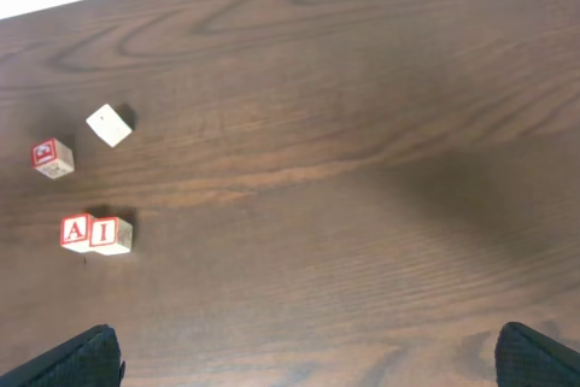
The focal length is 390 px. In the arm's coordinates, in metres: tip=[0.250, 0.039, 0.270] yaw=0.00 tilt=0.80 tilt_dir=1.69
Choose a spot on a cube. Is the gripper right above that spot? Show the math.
Cube: at (111, 229)
Going straight down, the gripper lands at: (341, 359)
Error right in the picture ≈ -0.225 m
Error up in the picture ≈ 0.120 m
Picture right, in the arm's axes = (cos(yaw), sin(yaw)) = (cos(0.00), sin(0.00)) = (1.000, 0.000)
Picture up, in the arm's axes = (-sin(yaw), cos(yaw)) = (0.000, 1.000)
Move = error right × picture right + error up × picture up = -0.225 × (1.000, 0.000) + 0.120 × (0.000, 1.000) = (-0.225, 0.120) m
New position = tip + move = (0.250, 0.039) + (-0.225, 0.120) = (0.025, 0.159) m
Length of the move = √((-0.225)² + 0.120²) = 0.255 m
Lined up (within 0.02 m)? 0.255 ≥ 0.02, so no
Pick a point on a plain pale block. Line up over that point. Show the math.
Plain pale block: at (106, 122)
Going straight down, the gripper lands at: (341, 359)
Error right in the picture ≈ -0.254 m
Error up in the picture ≈ 0.247 m
Picture right, in the arm's axes = (cos(yaw), sin(yaw)) = (cos(0.00), sin(0.00)) = (1.000, 0.000)
Picture up, in the arm's axes = (-sin(yaw), cos(yaw)) = (0.000, 1.000)
Move = error right × picture right + error up × picture up = -0.254 × (1.000, 0.000) + 0.247 × (0.000, 1.000) = (-0.254, 0.247) m
New position = tip + move = (0.250, 0.039) + (-0.254, 0.247) = (-0.004, 0.286) m
Length of the move = √((-0.254)² + 0.247²) = 0.354 m
Lined up before moving (within 0.02 m)? 0.354 ≥ 0.02, so no
